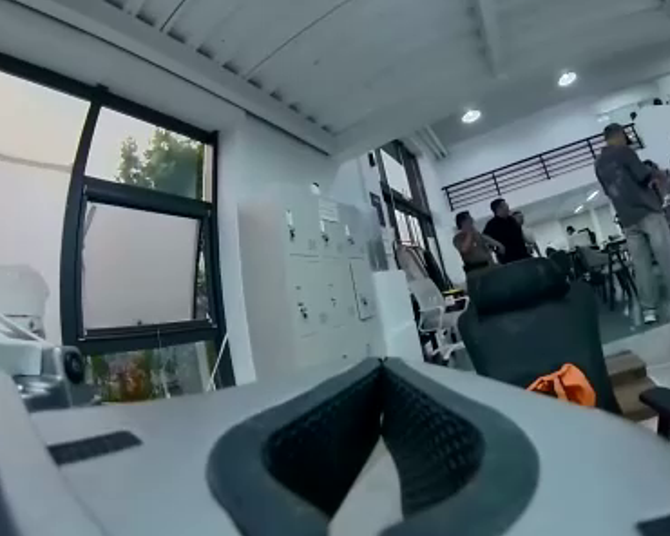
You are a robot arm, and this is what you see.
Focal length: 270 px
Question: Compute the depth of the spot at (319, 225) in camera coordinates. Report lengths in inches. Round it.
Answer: about 71 in

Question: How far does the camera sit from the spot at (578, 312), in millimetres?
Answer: about 745 mm

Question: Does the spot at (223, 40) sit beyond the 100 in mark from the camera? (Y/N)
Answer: N

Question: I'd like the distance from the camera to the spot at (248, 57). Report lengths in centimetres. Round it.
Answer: about 166 cm

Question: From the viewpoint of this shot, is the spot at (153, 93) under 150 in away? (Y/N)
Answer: Y

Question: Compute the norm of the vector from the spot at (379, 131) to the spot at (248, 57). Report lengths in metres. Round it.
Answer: about 1.40 m

